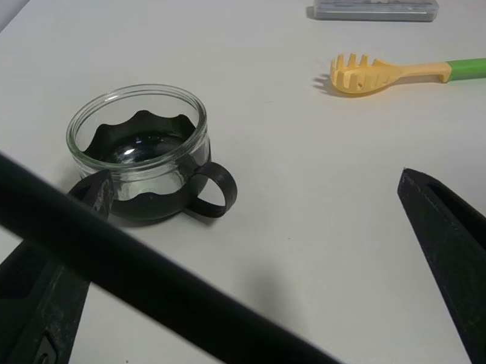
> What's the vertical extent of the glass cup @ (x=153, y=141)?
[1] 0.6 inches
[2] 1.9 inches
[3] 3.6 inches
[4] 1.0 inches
[2]
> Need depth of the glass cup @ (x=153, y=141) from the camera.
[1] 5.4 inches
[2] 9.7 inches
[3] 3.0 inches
[2]
